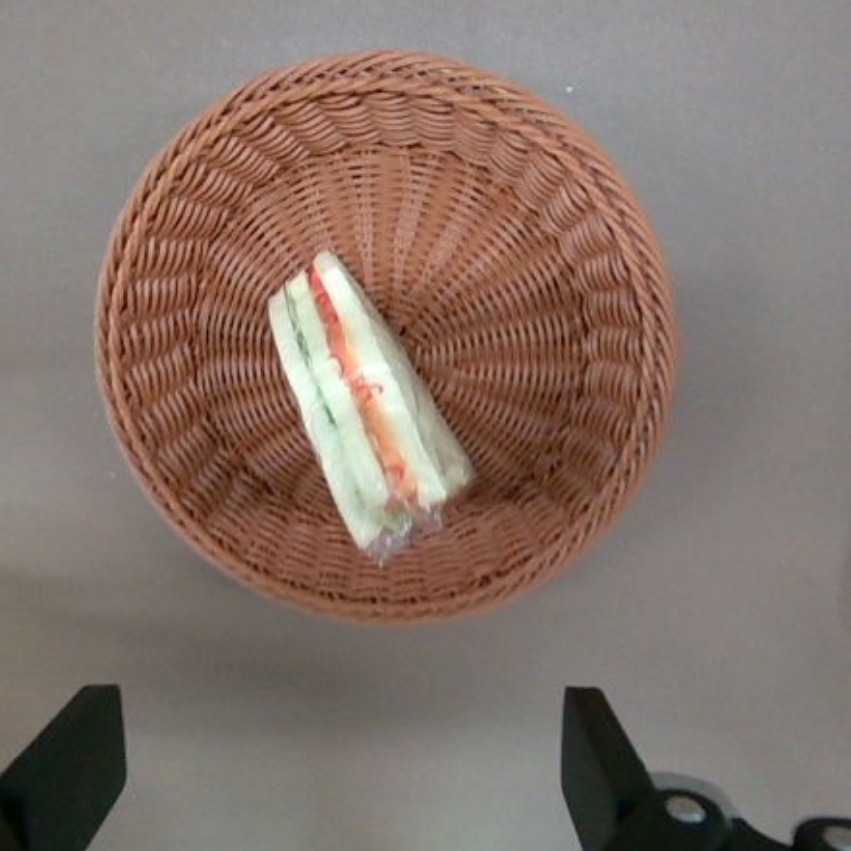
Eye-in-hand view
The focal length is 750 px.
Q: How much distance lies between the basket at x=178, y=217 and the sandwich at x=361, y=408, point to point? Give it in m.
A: The distance is about 0.14 meters.
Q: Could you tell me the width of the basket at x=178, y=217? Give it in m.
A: About 0.29 meters across.
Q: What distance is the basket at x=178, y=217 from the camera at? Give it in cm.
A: Around 37 centimeters.
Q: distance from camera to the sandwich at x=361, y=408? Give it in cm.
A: Close to 34 centimeters.
